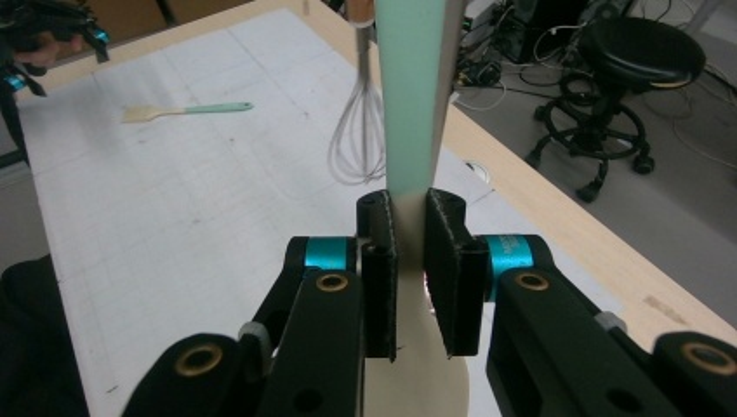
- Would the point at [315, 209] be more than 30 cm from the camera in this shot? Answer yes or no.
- Yes.
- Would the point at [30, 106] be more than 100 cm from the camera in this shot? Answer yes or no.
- No.
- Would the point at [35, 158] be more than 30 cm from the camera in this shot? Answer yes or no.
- Yes.
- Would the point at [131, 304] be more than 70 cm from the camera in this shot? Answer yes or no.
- No.
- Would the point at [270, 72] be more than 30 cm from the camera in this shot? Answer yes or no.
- Yes.
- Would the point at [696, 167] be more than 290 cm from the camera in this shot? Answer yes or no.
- No.
